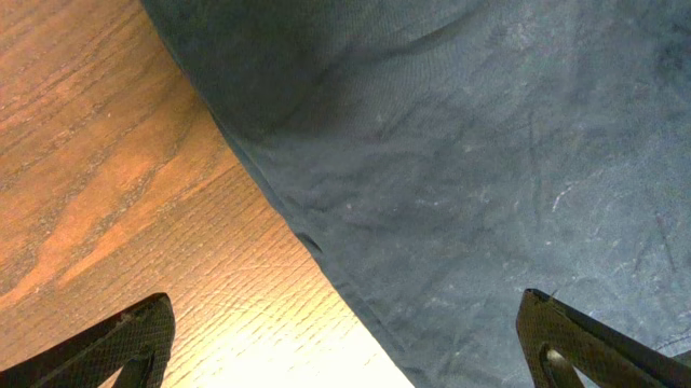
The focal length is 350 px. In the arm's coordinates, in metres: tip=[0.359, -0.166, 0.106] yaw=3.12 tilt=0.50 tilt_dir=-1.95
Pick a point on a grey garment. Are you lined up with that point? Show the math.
Grey garment: pixel (457, 130)
Going straight down, the gripper lands at: (306, 259)
Error right in the picture ≈ 0.088 m
Error up in the picture ≈ 0.077 m
Picture right, in the arm's axes = (cos(yaw), sin(yaw)) = (cos(3.12), sin(3.12)) = (-1.000, 0.022)
Picture up, in the arm's axes = (-sin(yaw), cos(yaw)) = (-0.022, -1.000)
Move = error right × picture right + error up × picture up = 0.088 × (-1.000, 0.022) + 0.077 × (-0.022, -1.000) = (-0.090, -0.075) m
New position = tip + move = (0.359, -0.166) + (-0.090, -0.075) = (0.269, -0.241) m
Distance to move = √((-0.090)² + (-0.075)²) = 0.117 m
Lined up (within 0.02 m)? 0.117 ≥ 0.02, so no
